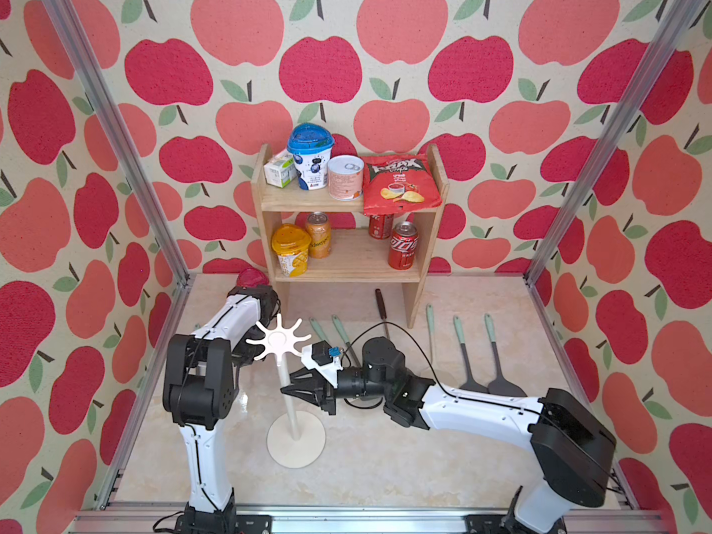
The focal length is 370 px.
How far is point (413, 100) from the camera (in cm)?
86.7
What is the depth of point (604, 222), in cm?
93.2
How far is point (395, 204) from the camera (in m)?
0.741
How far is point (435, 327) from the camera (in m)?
1.107
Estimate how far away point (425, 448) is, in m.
0.877
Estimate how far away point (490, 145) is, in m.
0.948
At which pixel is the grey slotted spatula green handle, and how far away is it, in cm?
(501, 386), 96.8 cm
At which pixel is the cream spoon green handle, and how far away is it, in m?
(430, 317), 1.113 m
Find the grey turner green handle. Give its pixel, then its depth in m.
(470, 385), 0.972 m
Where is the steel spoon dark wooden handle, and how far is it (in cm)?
(379, 295), 116.7 cm
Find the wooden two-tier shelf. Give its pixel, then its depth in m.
(355, 256), 0.988 m
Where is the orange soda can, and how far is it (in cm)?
(318, 223), 90.3 cm
